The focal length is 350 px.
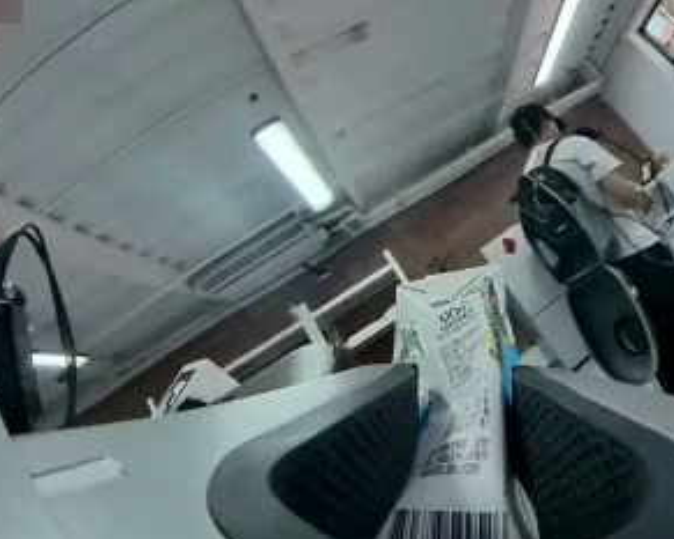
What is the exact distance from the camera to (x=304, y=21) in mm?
1755

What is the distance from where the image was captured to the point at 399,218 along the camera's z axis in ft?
13.004

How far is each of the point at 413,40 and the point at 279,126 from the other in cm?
118.8

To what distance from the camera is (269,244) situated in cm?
360.2

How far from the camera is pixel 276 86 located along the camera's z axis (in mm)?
2136

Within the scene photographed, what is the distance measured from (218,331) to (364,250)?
76.28 inches

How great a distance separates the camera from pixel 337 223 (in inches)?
146.63

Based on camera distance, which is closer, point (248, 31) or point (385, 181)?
point (248, 31)

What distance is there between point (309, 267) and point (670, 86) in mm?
4635

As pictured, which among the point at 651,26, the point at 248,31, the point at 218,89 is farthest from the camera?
the point at 651,26

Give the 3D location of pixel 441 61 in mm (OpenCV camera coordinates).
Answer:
(764, -1696, 2449)

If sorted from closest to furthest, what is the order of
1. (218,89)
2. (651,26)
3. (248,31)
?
1. (248,31)
2. (218,89)
3. (651,26)

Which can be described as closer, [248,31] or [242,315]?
[248,31]

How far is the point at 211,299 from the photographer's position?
4039mm

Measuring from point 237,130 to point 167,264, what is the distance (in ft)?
5.350

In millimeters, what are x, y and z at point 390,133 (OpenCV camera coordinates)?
(453, -1277, 3138)

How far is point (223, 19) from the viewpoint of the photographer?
1.589m

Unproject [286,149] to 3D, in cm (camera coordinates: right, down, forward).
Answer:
(-34.1, -72.9, 217.6)

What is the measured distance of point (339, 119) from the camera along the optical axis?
268.5 cm

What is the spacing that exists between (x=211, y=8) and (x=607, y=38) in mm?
4265

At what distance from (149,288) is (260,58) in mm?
2320

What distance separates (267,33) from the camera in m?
1.554

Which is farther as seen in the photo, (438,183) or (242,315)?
(242,315)
